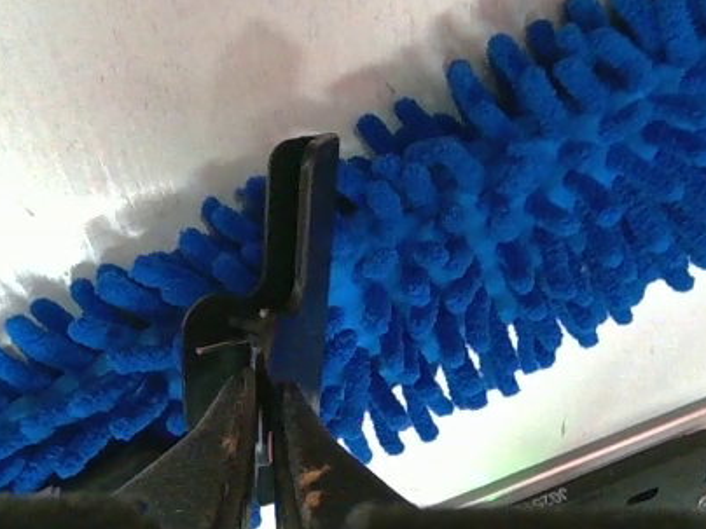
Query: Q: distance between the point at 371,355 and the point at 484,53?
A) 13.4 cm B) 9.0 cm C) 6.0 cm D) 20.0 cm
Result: B
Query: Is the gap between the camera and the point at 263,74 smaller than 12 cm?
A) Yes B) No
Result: B
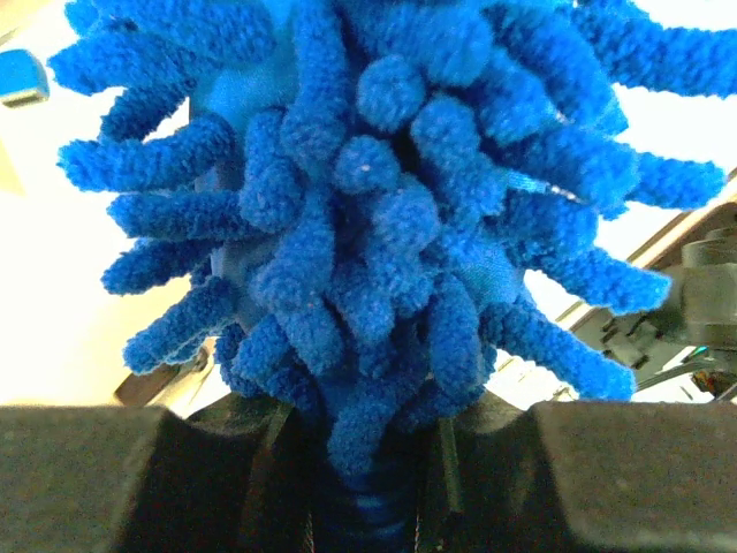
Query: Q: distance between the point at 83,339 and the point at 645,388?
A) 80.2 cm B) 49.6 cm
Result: B
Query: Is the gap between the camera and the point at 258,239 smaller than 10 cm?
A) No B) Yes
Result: B
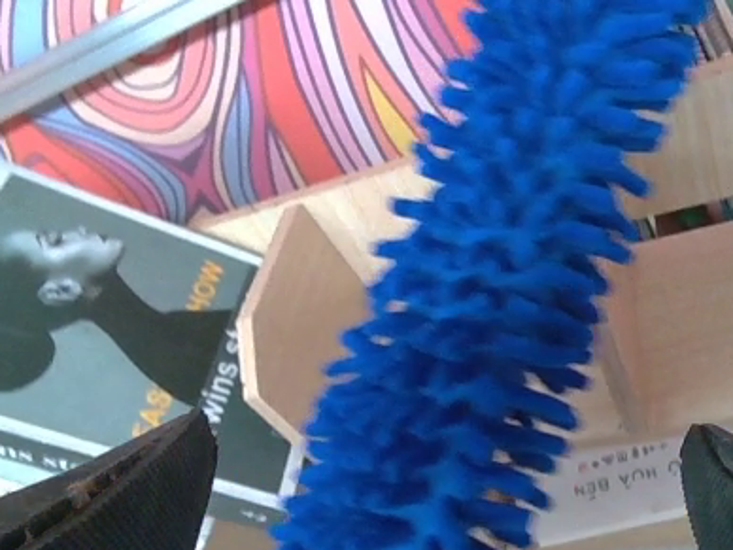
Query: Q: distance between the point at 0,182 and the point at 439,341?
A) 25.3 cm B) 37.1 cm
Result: B
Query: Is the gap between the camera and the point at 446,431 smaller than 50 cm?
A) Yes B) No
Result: A
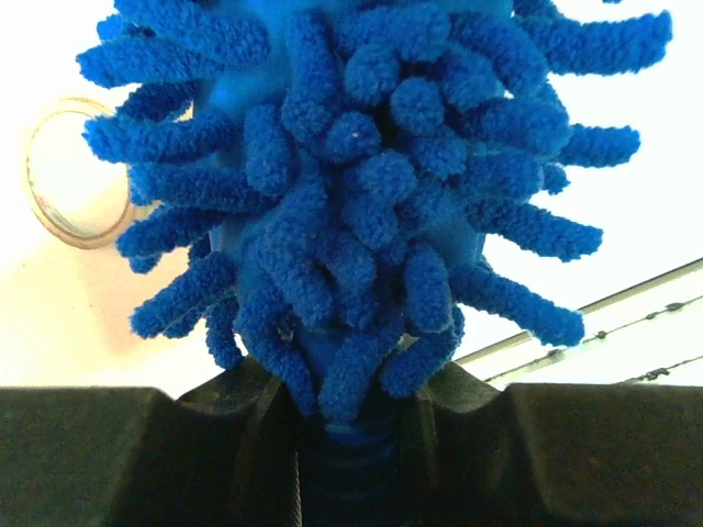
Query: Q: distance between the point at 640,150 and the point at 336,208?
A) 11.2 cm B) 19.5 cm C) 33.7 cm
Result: B
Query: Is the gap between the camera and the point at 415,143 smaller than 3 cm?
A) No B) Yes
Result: A
